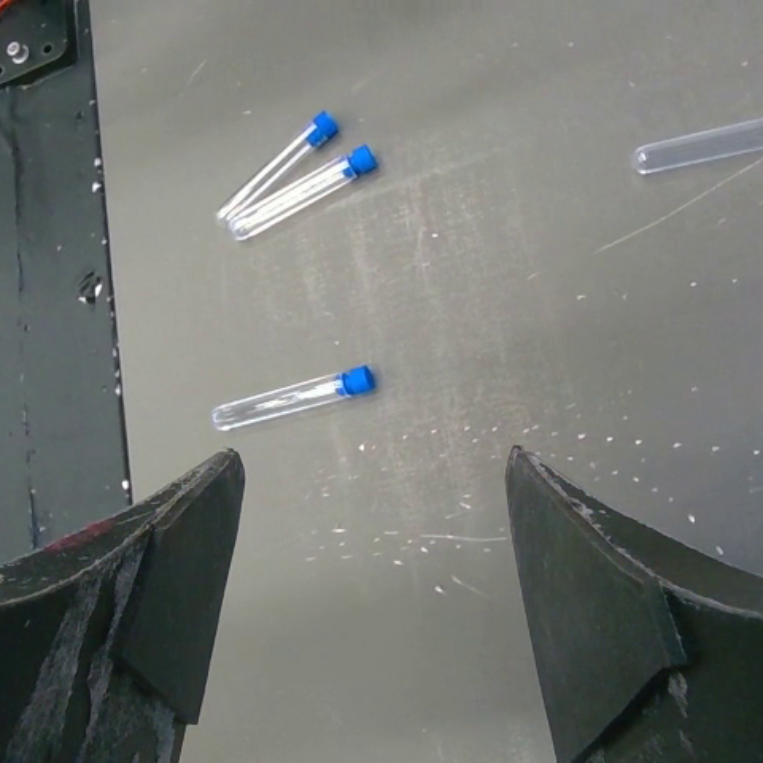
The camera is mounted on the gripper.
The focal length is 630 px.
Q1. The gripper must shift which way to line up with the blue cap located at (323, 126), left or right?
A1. Left.

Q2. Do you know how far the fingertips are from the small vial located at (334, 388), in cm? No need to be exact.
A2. 17 cm.

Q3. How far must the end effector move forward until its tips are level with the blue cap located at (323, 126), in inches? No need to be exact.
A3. 9 in.

